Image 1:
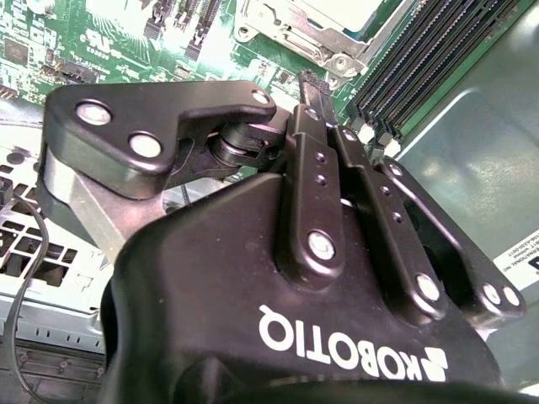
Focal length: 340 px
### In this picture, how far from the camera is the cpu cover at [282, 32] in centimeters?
~16.5 centimeters

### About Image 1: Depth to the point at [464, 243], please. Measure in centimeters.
~9.3 centimeters

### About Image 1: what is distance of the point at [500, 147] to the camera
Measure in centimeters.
~15.4 centimeters

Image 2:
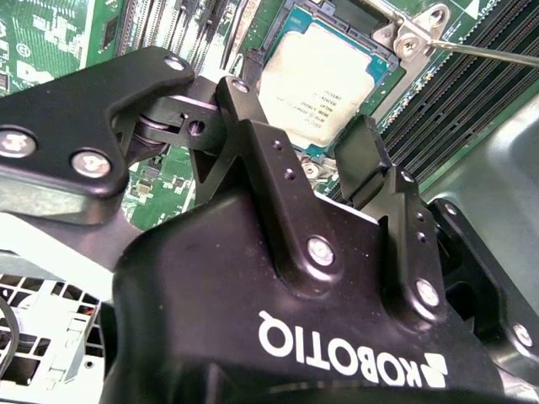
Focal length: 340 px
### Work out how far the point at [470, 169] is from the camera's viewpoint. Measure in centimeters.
~16.6 centimeters

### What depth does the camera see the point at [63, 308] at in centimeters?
~22.9 centimeters

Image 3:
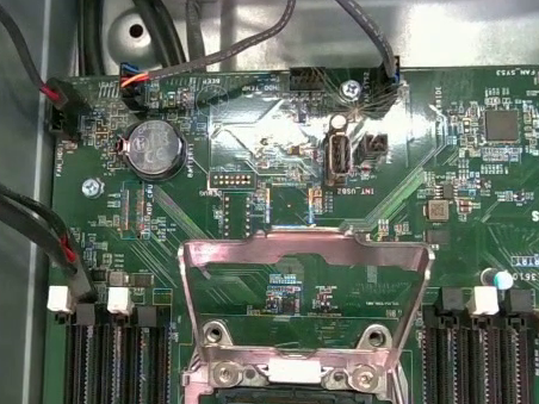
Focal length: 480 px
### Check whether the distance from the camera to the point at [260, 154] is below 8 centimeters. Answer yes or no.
no

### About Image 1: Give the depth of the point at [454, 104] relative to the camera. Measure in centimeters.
~18.9 centimeters

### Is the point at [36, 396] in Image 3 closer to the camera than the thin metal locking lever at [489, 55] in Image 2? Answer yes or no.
no

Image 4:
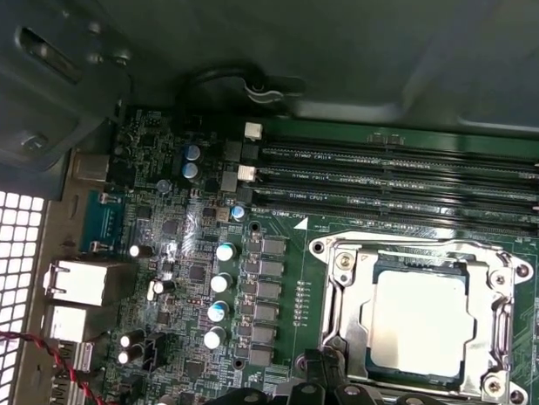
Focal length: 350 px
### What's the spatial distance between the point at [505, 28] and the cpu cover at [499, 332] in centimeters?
~12.5 centimeters

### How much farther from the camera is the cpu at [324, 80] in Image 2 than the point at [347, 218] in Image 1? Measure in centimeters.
4.8 centimeters

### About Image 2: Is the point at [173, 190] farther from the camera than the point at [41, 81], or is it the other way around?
the point at [173, 190]

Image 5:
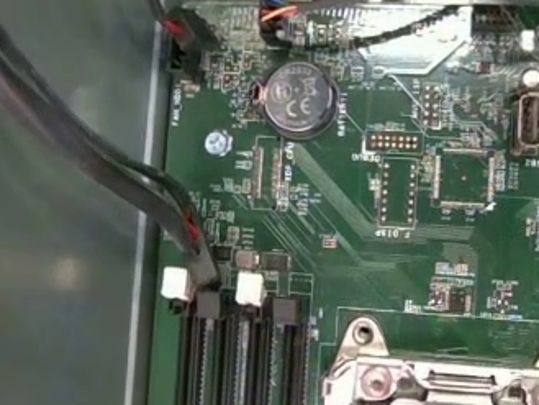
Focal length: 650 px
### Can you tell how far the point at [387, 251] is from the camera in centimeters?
~18.3 centimeters

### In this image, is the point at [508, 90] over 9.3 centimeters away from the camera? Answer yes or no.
yes

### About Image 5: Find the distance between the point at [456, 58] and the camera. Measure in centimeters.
~18.0 centimeters

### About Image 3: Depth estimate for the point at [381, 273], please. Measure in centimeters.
~16.5 centimeters

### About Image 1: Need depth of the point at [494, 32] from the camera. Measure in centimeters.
~16.9 centimeters

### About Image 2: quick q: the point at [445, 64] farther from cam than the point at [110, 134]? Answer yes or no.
yes

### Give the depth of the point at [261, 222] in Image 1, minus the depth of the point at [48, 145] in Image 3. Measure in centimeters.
-10.1 centimeters

